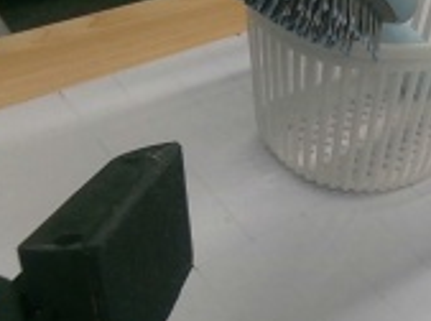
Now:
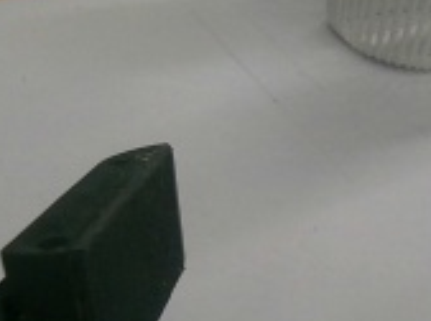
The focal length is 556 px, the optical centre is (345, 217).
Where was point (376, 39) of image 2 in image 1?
[316, 158]
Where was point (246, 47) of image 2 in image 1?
hidden
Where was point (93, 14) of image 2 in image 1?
out of view
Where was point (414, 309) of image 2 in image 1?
out of view
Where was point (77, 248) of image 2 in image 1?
on the gripper
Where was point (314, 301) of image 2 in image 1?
out of view
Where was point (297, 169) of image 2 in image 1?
out of view
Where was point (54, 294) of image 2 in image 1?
on the gripper
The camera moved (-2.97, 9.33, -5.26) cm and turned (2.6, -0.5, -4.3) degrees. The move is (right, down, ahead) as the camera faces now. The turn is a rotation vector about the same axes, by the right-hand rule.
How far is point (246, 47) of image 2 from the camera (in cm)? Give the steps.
Same point in image 1: hidden, so can't triangulate
Depth by eye ≈ 33.5 cm
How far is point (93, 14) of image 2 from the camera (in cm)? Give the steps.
Same point in image 1: out of view, so can't triangulate
Depth by eye ≈ 33.2 cm
